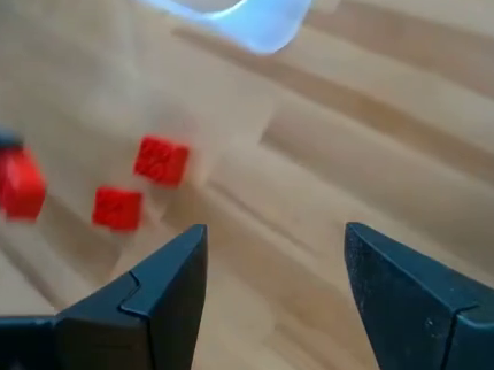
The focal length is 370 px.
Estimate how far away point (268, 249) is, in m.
0.259
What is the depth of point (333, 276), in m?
0.240
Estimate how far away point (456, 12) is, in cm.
22.2
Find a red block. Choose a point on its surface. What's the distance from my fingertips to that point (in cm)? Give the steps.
Where the fingertips would meet: at (281, 239), depth ≈ 10.9 cm
Red block: at (15, 185), depth ≈ 24.2 cm
Ahead = object depth - fingertip depth = 24.2 - 10.9 = 13.3 cm
Right of the fingertips ≈ -16.1 cm
Down from the fingertips ≈ -1.2 cm
Distance = √(ahead² + right² + down²) = √(13.3² + (-16.1)² + (-1.2)²) = 20.9 cm
